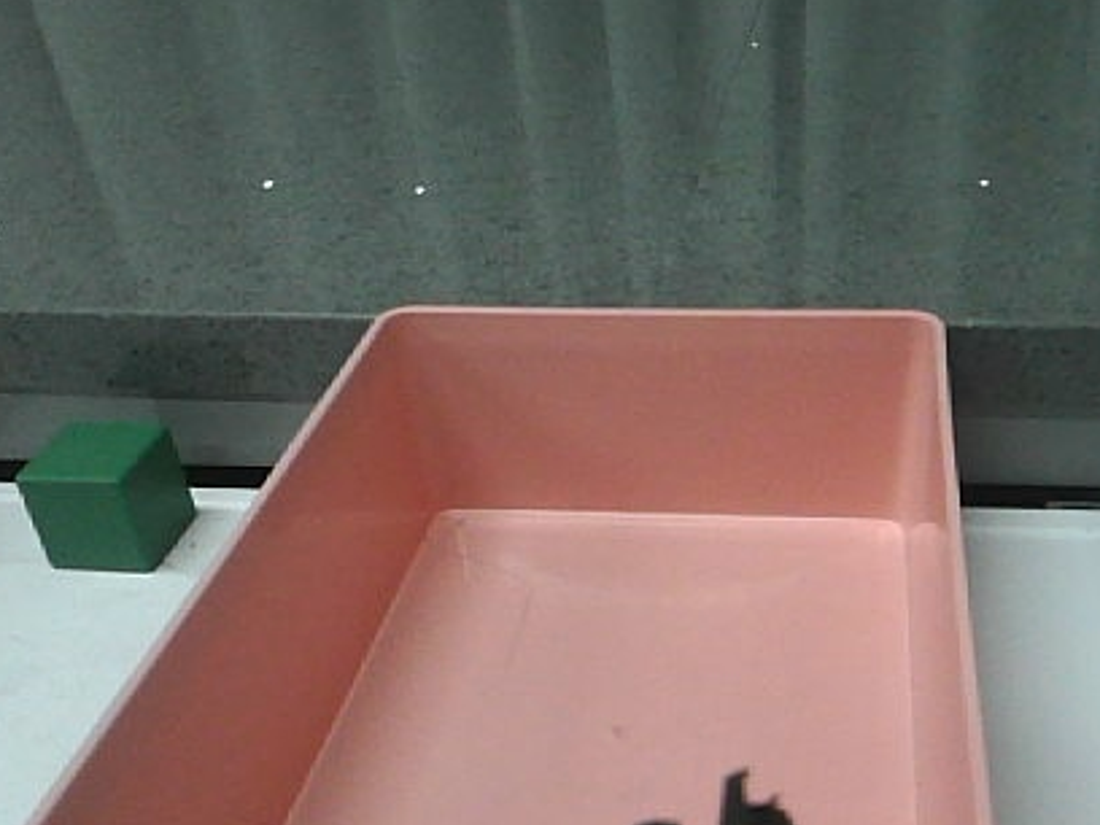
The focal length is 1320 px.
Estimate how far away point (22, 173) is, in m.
0.73
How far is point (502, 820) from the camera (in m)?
0.46
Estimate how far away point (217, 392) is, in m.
0.62
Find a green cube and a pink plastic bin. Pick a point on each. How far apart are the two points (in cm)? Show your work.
Green cube: at (109, 500), depth ≈ 57.4 cm
Pink plastic bin: at (570, 567), depth ≈ 58.0 cm
Offset across the image ≈ 19.9 cm
Depth offset = 58.0 − 57.4 = 0.6 cm
Straight-line distance = √(offset across the image² + depth offset²) = √(19.9² + 0.6²) = 19.9 cm
